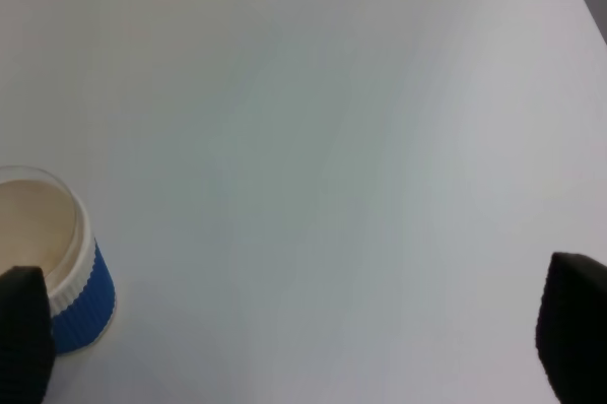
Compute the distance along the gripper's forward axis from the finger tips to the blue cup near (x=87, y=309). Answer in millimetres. 165 mm
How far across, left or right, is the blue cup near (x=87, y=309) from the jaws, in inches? left by 4.0 in
